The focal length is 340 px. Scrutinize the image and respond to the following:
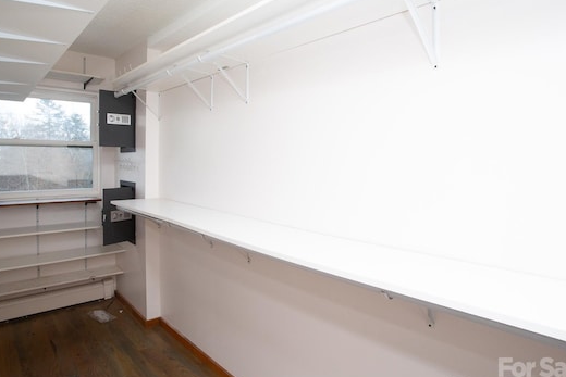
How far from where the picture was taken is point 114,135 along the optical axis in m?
3.15

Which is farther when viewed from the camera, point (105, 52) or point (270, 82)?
point (105, 52)

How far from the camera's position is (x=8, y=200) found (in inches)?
126

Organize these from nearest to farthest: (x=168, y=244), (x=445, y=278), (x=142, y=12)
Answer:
(x=445, y=278), (x=142, y=12), (x=168, y=244)

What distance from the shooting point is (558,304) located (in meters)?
0.91

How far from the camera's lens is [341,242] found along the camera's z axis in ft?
5.17

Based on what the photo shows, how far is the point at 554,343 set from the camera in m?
0.78

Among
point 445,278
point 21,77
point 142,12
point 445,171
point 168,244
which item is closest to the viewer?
point 445,278

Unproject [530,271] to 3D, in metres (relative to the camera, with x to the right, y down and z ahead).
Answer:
(0.80, 0.27, 1.16)

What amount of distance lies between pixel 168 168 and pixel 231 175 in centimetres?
99

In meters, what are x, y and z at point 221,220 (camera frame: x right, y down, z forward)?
(-0.37, 0.19, 2.06)

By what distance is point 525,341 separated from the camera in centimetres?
118

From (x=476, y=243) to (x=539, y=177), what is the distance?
0.29 metres

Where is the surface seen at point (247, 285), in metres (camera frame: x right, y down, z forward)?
(-0.24, 0.64, 2.26)

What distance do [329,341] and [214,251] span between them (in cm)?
110

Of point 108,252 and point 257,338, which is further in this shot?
point 108,252

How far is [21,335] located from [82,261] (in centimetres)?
87

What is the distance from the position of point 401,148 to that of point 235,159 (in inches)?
45.6

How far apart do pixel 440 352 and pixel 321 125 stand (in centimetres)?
111

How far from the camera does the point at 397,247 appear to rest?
4.83ft

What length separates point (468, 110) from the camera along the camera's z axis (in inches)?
50.0

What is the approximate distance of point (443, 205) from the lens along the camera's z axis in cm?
134

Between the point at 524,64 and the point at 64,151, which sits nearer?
the point at 524,64
